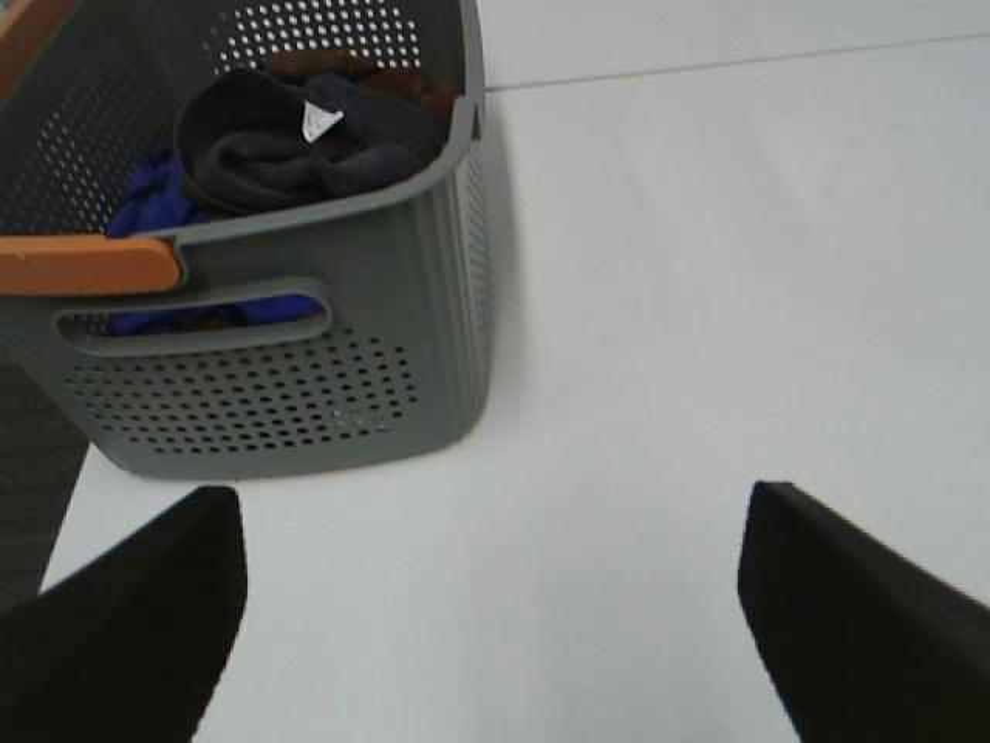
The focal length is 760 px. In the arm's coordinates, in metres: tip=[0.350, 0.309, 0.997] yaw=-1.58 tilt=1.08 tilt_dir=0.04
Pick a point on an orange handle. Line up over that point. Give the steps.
Orange handle: pixel (85, 267)
Where the gripper would land: below the image
Error right in the image ≈ -0.167 m
Error up in the image ≈ 0.166 m
Image right, in the arm's axes = (cos(yaw), sin(yaw)) = (cos(-1.58), sin(-1.58)) = (-0.009, -1.000)
Image up, in the arm's axes = (-sin(yaw), cos(yaw)) = (1.000, -0.009)
Move = error right × image right + error up × image up = -0.167 × (-0.009, -1.000) + 0.166 × (1.000, -0.009) = (0.168, 0.166) m
Goal = tip + move = (0.350, 0.309) + (0.168, 0.166) = (0.518, 0.475) m
Length of the move = √(0.168² + 0.166²) = 0.236 m
Lined up to begin with (within 0.02 m)? 0.236 ≥ 0.02, so no
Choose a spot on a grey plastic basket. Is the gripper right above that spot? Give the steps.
Grey plastic basket: pixel (310, 356)
Where the gripper would land: below the image
Error right in the image ≈ -0.101 m
Error up in the image ≈ 0.182 m
Image right, in the arm's axes = (cos(yaw), sin(yaw)) = (cos(-1.58), sin(-1.58)) = (-0.009, -1.000)
Image up, in the arm's axes = (-sin(yaw), cos(yaw)) = (1.000, -0.009)
Move = error right × image right + error up × image up = -0.101 × (-0.009, -1.000) + 0.182 × (1.000, -0.009) = (0.183, 0.099) m
Goal = tip + move = (0.350, 0.309) + (0.183, 0.099) = (0.533, 0.408) m
Length of the move = √(0.183² + 0.099²) = 0.208 m
Lined up (within 0.02 m)? 0.208 ≥ 0.02, so no
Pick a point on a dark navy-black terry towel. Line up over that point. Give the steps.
Dark navy-black terry towel: pixel (294, 140)
Where the gripper would land: below the image
Error right in the image ≈ -0.135 m
Error up in the image ≈ 0.355 m
Image right, in the arm's axes = (cos(yaw), sin(yaw)) = (cos(-1.58), sin(-1.58)) = (-0.009, -1.000)
Image up, in the arm's axes = (-sin(yaw), cos(yaw)) = (1.000, -0.009)
Move = error right × image right + error up × image up = -0.135 × (-0.009, -1.000) + 0.355 × (1.000, -0.009) = (0.356, 0.132) m
Goal = tip + move = (0.350, 0.309) + (0.356, 0.132) = (0.706, 0.441) m
Length of the move = √(0.356² + 0.132²) = 0.380 m
Lined up to begin with (within 0.02 m)? 0.380 ≥ 0.02, so no
